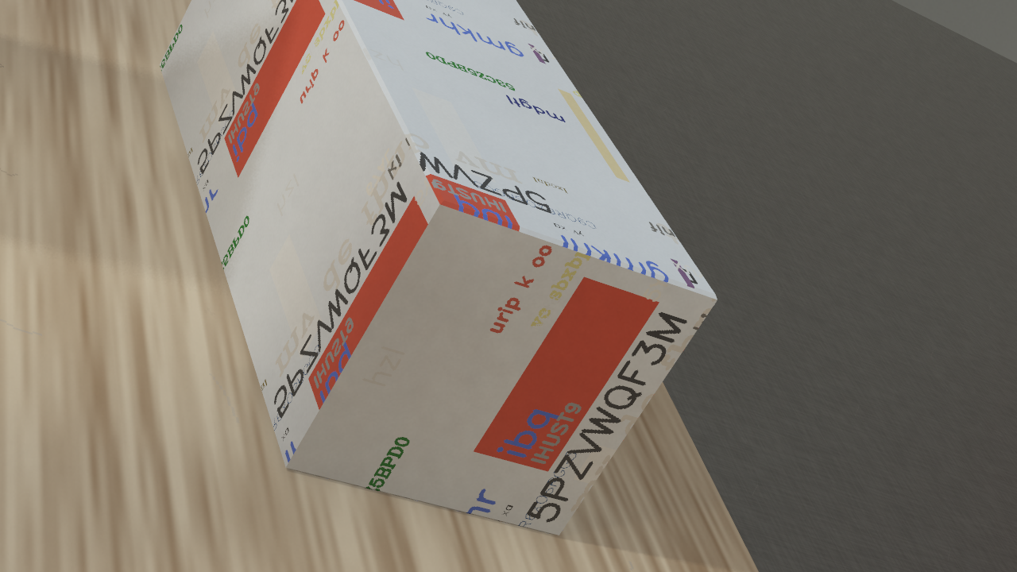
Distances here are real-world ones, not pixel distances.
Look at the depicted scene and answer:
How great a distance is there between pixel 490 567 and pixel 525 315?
0.058 meters

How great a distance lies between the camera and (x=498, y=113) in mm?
436

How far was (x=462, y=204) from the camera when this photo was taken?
377 millimetres

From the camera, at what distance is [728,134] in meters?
3.452

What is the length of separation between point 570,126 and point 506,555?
0.108 m

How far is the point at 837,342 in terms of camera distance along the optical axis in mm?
2798

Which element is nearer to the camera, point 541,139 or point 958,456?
point 541,139

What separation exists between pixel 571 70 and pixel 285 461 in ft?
9.546

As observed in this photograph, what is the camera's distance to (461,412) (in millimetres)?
406

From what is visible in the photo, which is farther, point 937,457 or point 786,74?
point 786,74

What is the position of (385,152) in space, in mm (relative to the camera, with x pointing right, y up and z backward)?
(-26, 29, -401)

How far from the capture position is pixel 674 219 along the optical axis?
9.475 feet

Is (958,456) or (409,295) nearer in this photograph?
(409,295)

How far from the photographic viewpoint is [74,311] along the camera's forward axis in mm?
411

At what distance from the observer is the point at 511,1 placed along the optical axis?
1.712 feet

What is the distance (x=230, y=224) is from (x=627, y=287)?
11.6 cm

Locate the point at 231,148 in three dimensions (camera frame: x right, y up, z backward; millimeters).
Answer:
(-71, 35, -479)
